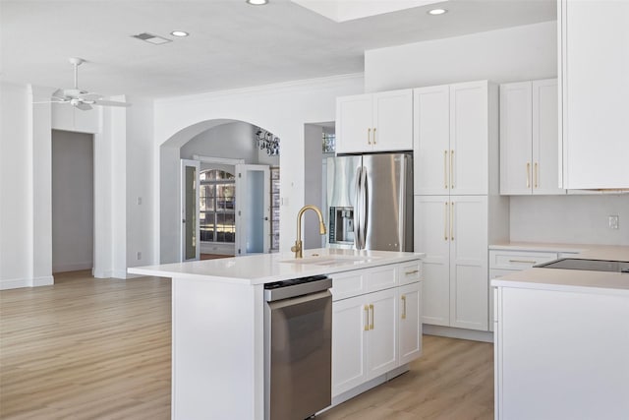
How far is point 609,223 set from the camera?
5.08 metres

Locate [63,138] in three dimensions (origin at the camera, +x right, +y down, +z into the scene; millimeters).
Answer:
(-4215, -1204, 9992)

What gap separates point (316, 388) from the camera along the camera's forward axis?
10.3ft

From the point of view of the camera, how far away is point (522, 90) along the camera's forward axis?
16.9ft

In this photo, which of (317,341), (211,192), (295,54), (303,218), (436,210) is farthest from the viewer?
(211,192)

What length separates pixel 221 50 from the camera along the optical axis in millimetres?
6273

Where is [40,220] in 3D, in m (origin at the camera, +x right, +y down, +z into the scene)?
(-3.86, 0.15, 8.39)

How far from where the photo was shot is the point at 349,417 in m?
3.30

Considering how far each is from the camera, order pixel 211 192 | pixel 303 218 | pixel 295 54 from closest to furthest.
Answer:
pixel 295 54
pixel 303 218
pixel 211 192

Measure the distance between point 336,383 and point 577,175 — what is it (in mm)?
1846

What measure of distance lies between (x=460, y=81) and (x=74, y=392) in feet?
13.9

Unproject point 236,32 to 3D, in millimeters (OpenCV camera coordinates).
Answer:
(-734, -1661, 5590)

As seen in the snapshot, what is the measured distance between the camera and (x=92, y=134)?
967 centimetres

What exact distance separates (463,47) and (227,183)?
775 cm

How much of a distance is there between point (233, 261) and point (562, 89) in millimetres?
2074

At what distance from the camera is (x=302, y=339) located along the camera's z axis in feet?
9.90

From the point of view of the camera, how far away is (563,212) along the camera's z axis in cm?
530

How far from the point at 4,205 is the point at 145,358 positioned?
4700 millimetres

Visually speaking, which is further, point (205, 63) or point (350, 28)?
point (205, 63)

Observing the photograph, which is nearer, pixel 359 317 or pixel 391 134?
pixel 359 317

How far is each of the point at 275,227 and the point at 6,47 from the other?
283 inches

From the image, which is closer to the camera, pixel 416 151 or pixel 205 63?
pixel 416 151

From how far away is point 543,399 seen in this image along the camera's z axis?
2.55m
